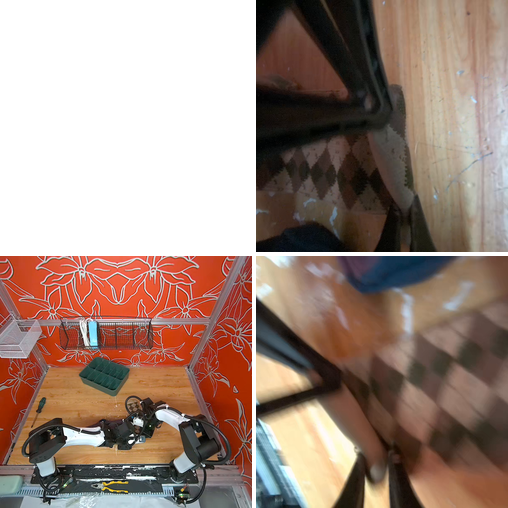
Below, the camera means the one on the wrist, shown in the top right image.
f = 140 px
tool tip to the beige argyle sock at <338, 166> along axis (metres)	0.028
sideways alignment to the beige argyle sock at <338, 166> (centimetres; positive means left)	5.2
